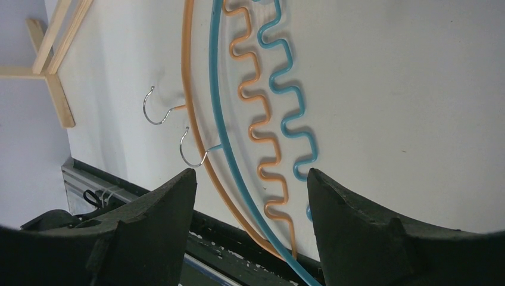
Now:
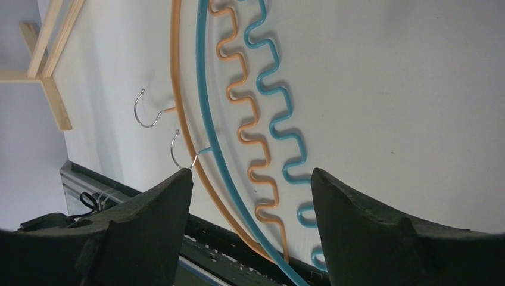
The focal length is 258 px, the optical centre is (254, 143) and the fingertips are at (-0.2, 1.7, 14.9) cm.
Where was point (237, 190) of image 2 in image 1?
[246, 187]
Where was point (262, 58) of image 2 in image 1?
[275, 58]
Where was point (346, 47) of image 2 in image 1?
[360, 48]
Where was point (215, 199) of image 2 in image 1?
[224, 196]
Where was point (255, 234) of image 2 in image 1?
[264, 231]
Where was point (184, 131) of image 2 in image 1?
[194, 128]
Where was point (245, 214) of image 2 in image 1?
[253, 211]
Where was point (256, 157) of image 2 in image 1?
[267, 155]
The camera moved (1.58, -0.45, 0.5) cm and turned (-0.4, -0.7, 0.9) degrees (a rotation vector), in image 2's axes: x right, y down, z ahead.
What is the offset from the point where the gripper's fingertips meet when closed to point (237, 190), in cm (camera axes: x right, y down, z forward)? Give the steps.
In image 1: (246, 187)
Lens distortion: small
With the camera's turn undone = (246, 187) rotated by (0.4, 0.7, -0.9) degrees = (250, 185)
Disparity in x = 250 − 237 = 13 px
Pixels from centre = 250 − 254 = -4 px
Depth = (focal length × move right − pixels from centre × move ahead) / disparity = (258 × 1.58 − (-4) × 0.5) / 13 = (407.64 − (-2)) / 13 = 409.64 / 13 = 31.5 cm
Right of the camera = (x − centre x) × depth / focal length = (237 − 254) × 31.5 / 258 = -2.1 cm
Down from the camera = (y − centre y) × depth / focal length = (190 − 143) × 31.5 / 258 = 5.7 cm
From the fingertips = (right, down, depth) − fingertips = (-2.1, 5.7, 31.5) − (-0.2, 1.7, 14.9) = (-1.9, 4.0, 16.6) cm
Between the fingers? no
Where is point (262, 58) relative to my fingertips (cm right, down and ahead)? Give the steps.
In image 1: (275, 58)
Lens distortion: small
With the camera's turn undone = (275, 58) rotated by (0.4, 0.7, -0.9) degrees = (277, 56)
Disparity in x = 277 − 262 = 15 px
Pixels from centre = 277 − 254 = 23 px
Depth = (focal length × move right − pixels from centre × move ahead) / disparity = (258 × 1.58 − 23 × 0.5) / 15 = (407.64 − 11.5) / 15 = 396.14 / 15 = 26.4 cm
Right of the camera = (x − centre x) × depth / focal length = (262 − 254) × 26.4 / 258 = 0.8 cm
Down from the camera = (y − centre y) × depth / focal length = (58 − 143) × 26.4 / 258 = -8.7 cm
From the fingertips = (right, down, depth) − fingertips = (0.8, -8.7, 26.4) − (-0.2, 1.7, 14.9) = (1.0, -10.4, 11.5) cm
Between the fingers? no
